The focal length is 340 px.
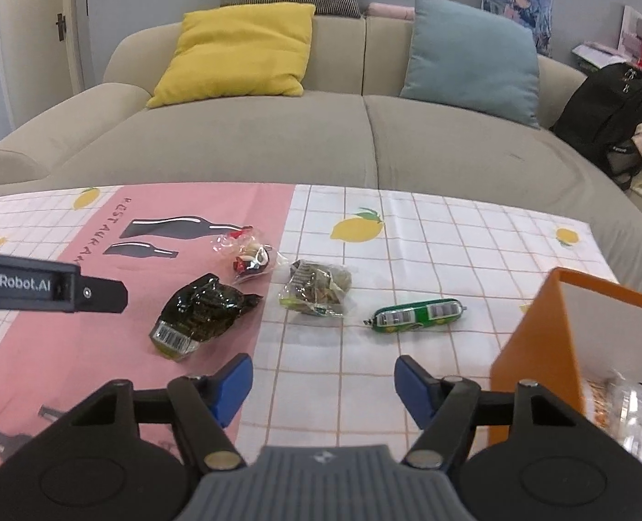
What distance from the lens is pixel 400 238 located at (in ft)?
1.303

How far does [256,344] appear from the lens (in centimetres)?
27.8

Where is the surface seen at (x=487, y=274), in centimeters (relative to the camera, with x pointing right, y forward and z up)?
(18.7, 35.6, -1.4)

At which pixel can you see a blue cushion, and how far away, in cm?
(473,57), 83.8 cm

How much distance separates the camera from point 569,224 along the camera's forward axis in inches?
18.40

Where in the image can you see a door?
(40, 30)

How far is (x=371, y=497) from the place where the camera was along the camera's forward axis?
1.73 inches

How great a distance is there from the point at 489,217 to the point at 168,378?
0.448 meters

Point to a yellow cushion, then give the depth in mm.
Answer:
[237, 53], 822 mm

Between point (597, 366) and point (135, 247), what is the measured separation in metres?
0.495

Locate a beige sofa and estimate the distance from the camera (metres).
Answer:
[330, 153], 0.586 metres

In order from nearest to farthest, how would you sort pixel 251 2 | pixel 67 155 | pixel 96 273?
pixel 96 273, pixel 67 155, pixel 251 2

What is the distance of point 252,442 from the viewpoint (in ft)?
0.694

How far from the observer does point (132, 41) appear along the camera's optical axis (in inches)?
38.43

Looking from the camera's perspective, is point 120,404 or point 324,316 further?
point 324,316

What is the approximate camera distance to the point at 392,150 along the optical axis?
620mm

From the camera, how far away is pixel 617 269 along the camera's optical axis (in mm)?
543

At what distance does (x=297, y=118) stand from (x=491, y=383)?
0.639 meters

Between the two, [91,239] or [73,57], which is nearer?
[91,239]

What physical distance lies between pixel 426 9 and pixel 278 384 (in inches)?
44.52

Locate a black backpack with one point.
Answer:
(614,103)

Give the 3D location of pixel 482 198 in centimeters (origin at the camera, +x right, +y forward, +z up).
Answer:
(25.7, 50.4, 10.3)
